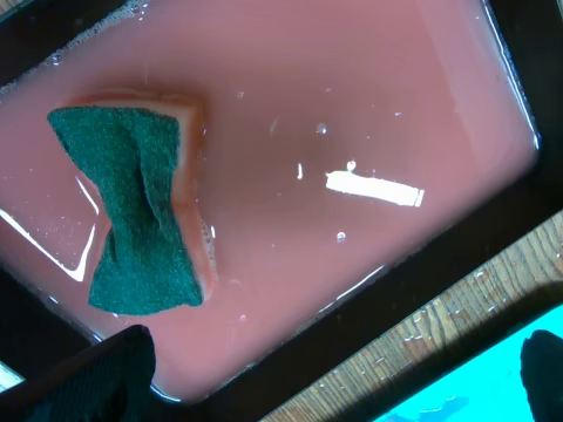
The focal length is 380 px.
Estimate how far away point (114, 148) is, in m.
0.148
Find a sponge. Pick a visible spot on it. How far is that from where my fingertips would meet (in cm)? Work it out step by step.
Where the fingertips would meet: at (334, 346), depth ~ 9.5 cm
Sponge: at (128, 144), depth ~ 14.9 cm
Forward = object depth - fingertip depth = 14.9 - 9.5 = 5.4 cm
Right of the fingertips ~ -8.1 cm
Down from the fingertips ~ -6.0 cm
Total distance = sqrt(forward**2 + right**2 + down**2) = sqrt(5.4**2 + (-8.1)**2 + (-6.0)**2) = 11.4 cm
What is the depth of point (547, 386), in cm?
8.5
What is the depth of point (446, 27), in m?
0.183
